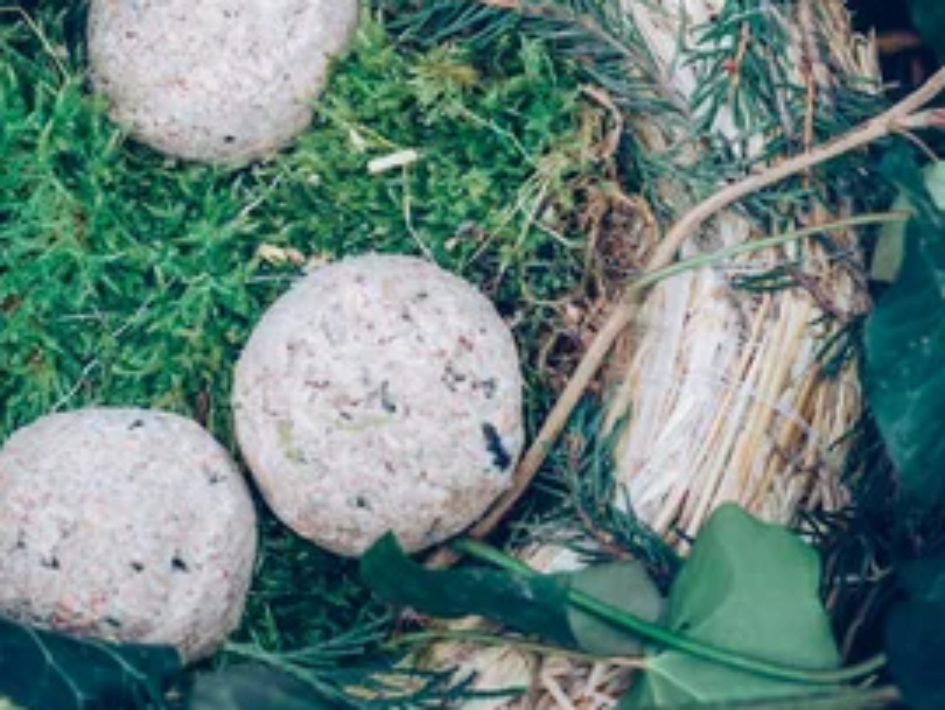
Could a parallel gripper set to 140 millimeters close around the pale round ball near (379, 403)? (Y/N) Y.
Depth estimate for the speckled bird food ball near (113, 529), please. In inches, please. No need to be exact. 21
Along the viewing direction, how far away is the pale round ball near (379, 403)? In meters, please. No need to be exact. 0.53
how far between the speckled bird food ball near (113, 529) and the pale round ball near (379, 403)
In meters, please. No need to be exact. 0.06
